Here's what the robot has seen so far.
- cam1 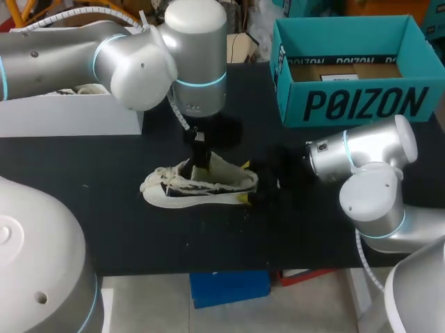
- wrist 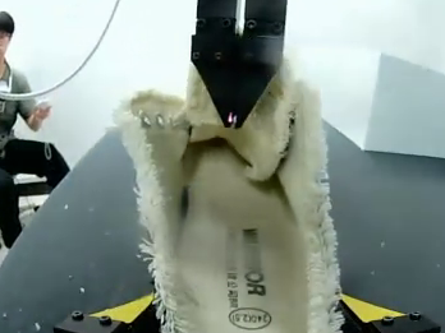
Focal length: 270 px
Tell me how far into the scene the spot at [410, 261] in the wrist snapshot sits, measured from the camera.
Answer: 0.148 m.
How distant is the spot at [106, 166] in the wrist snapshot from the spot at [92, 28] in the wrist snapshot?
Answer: 1.426 m.
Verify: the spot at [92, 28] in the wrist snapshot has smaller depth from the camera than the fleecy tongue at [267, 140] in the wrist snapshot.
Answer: Nope.
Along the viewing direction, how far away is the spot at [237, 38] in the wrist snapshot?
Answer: 0.121 m.
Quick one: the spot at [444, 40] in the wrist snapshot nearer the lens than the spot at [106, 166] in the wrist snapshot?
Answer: Nope.
